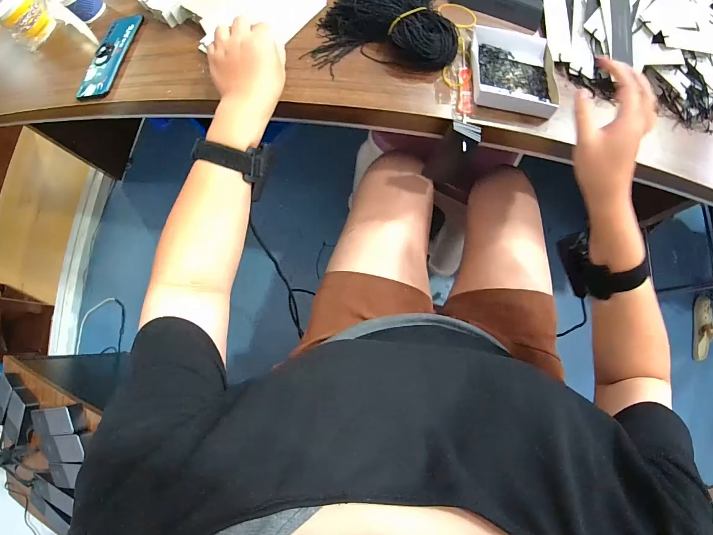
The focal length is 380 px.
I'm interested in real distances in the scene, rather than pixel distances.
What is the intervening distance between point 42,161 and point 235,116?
1567 millimetres

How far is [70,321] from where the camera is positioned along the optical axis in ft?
3.613

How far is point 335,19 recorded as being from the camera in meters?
0.395

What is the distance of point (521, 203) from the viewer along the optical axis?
0.506 m

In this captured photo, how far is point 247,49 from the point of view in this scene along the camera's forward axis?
33.0 centimetres

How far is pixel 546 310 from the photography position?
48.7cm

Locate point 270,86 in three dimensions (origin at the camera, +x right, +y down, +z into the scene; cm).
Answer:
(-8.7, -18.5, 35.1)

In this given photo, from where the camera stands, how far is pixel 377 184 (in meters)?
0.527

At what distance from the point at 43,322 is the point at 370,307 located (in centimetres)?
138.7

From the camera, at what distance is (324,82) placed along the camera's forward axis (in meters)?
0.397

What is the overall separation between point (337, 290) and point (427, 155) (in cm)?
23.1

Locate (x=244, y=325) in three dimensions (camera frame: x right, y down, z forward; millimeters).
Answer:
(-342, 182, 1127)

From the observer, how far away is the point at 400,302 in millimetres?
505

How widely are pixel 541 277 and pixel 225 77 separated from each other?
477 mm

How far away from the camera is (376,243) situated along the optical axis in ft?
1.675

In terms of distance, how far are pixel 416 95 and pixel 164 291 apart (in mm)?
333

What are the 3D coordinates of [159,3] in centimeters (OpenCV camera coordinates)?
(-28.9, -38.6, 40.3)
